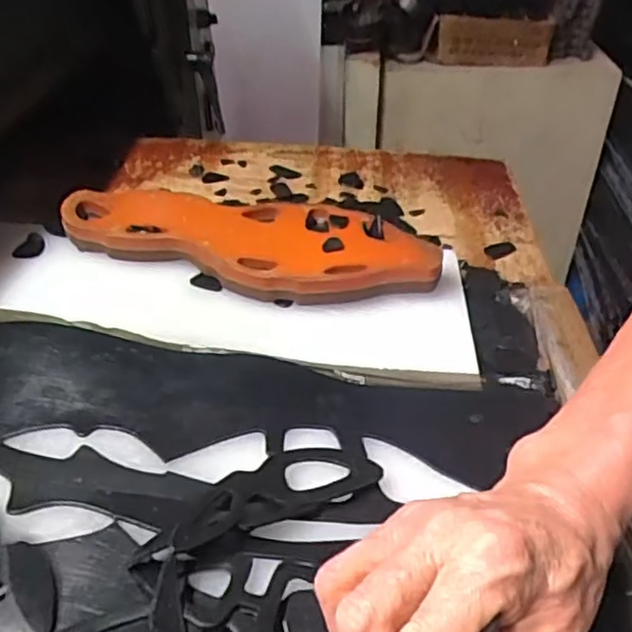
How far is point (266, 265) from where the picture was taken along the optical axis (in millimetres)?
502

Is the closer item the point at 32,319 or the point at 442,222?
the point at 32,319

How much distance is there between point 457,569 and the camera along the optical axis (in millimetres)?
245

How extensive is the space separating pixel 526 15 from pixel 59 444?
62.05 inches

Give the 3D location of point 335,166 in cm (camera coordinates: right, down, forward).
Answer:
(2.2, -17.0, 75.6)

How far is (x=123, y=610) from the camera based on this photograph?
0.301 meters

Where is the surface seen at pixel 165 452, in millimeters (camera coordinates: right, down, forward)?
(-86, 78, 379)

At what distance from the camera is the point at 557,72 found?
62.85 inches

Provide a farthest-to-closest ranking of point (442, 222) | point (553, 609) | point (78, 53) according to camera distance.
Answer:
point (78, 53)
point (442, 222)
point (553, 609)

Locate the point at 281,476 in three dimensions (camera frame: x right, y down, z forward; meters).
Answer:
(-0.019, 0.087, 0.361)

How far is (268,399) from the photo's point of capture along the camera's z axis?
41.1 cm

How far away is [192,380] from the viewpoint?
42.7 centimetres

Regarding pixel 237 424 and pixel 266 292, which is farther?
pixel 266 292

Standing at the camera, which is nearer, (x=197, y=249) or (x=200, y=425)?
(x=200, y=425)

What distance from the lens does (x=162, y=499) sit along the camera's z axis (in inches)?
13.90

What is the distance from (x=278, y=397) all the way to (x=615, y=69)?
1.585 m

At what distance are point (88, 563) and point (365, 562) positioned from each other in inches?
5.56

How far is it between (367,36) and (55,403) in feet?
4.737

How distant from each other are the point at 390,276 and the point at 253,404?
151 mm

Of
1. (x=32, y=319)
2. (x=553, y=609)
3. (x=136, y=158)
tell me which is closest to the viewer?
(x=553, y=609)

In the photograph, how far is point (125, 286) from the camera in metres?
0.530

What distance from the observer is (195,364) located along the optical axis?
43.8cm

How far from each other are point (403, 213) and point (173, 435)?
37.5 centimetres
